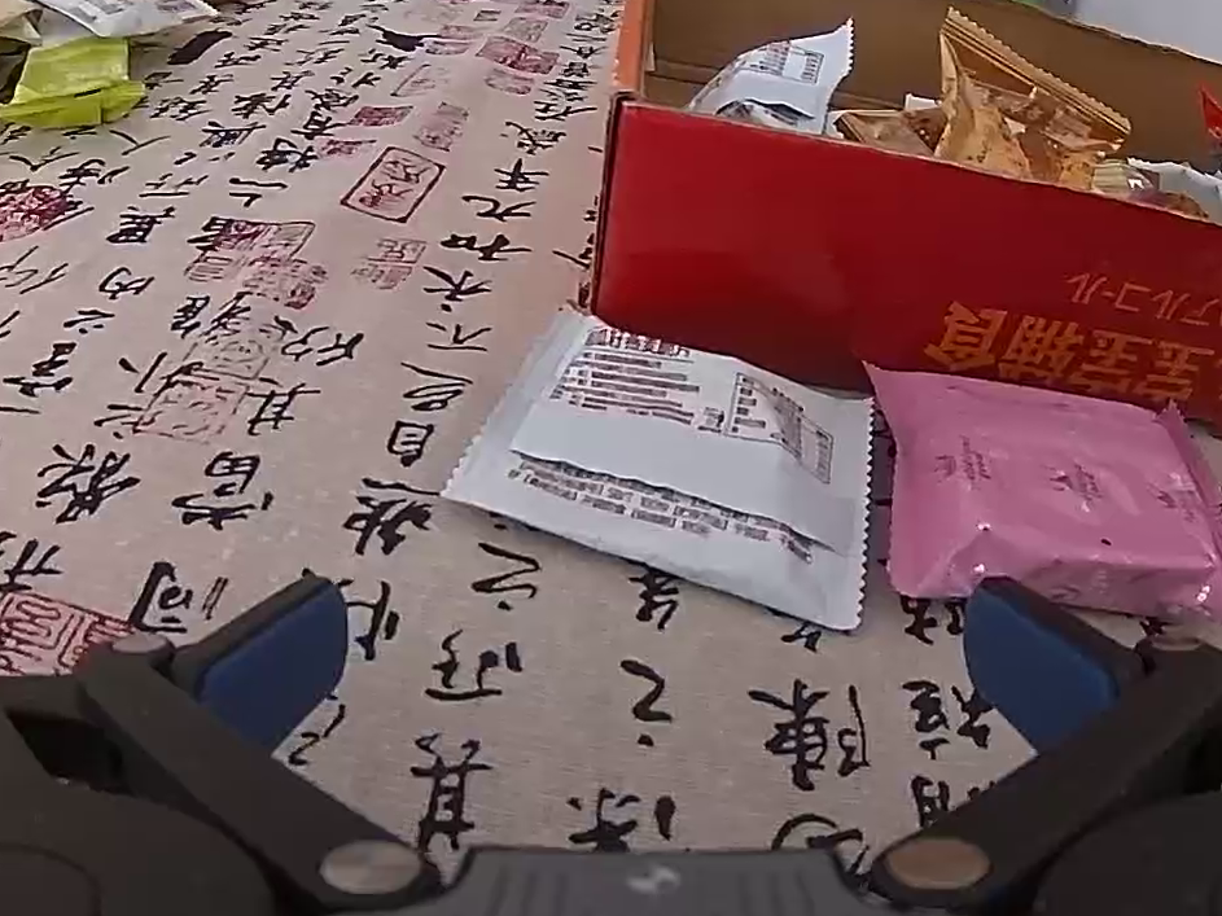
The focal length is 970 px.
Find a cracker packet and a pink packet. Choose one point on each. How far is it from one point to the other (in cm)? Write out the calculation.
Cracker packet: pixel (668, 458), depth ≈ 20.0 cm
Pink packet: pixel (1078, 499), depth ≈ 19.8 cm
Gap across the image ≈ 9.1 cm
Depth gap = 20.0 - 19.8 = 0.2 cm
Distance = √(gap across the image² + depth gap²) = √(9.1² + 0.2²) = 9.1 cm
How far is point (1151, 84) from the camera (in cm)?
41.4
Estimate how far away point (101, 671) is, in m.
0.080
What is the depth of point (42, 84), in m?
0.299
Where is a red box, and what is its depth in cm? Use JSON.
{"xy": [811, 259], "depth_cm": 22.5}
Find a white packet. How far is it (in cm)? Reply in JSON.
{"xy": [740, 551], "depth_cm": 18.8}
